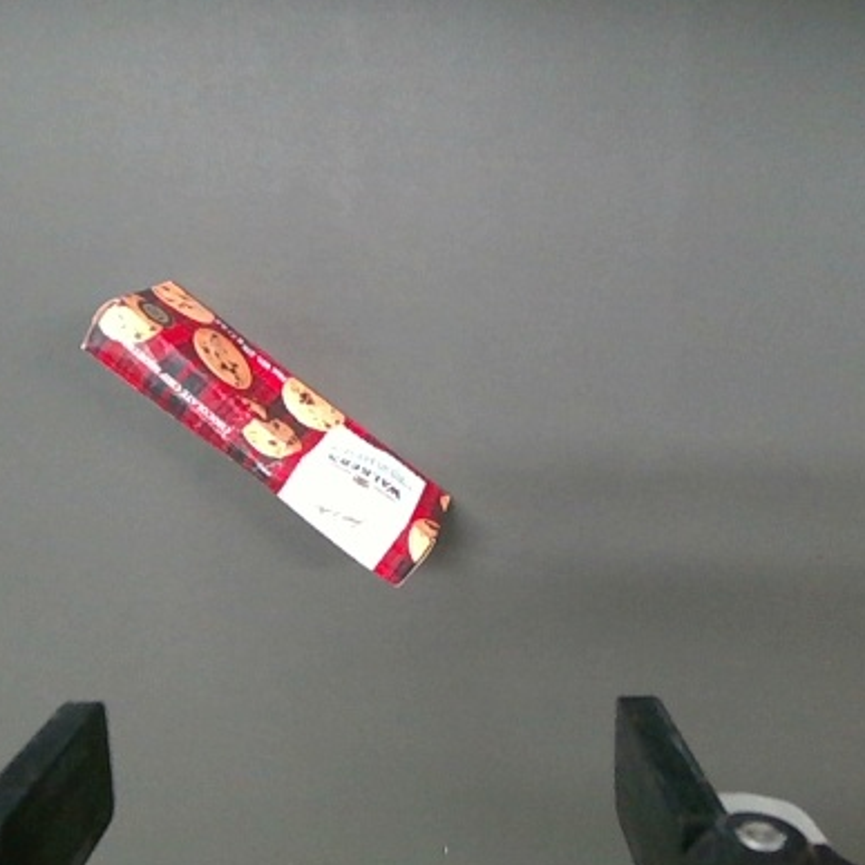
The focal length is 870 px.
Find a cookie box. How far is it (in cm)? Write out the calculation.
Position in the image: (157, 336)
Edges: (113, 302), (431, 549)
Size in the image = √((431 − 113)² + (549 − 302)²) = 403 px
True size ≈ 24.7 cm
Depth = focal length × true size / size in the image = 870 × 24.7 / 403 = 53.3 cm
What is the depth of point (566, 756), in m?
0.630
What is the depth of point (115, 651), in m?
0.607
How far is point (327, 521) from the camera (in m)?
0.525
